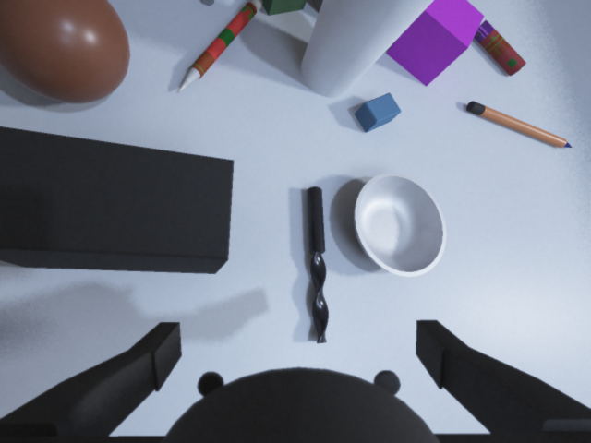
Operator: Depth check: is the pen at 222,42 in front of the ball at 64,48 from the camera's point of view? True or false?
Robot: False.
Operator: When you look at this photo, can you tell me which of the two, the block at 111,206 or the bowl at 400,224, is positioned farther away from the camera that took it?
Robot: The bowl.
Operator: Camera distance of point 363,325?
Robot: ~9.1 inches.
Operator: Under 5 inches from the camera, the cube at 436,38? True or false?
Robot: False.
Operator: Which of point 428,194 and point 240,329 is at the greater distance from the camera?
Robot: Point 428,194.
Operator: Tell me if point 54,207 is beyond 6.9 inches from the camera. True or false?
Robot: False.
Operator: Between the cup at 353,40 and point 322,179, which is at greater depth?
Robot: Point 322,179.
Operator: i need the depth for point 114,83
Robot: ~7.3 inches.
